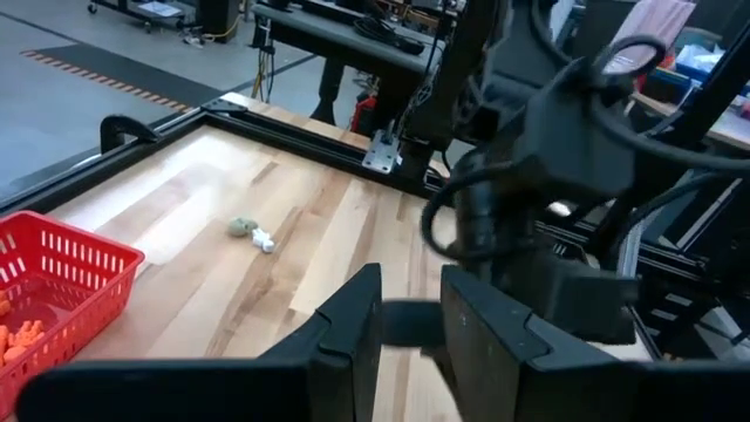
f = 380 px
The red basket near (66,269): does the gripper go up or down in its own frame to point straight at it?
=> down
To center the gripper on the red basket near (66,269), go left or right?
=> left
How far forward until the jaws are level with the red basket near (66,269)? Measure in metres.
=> around 0.19 metres
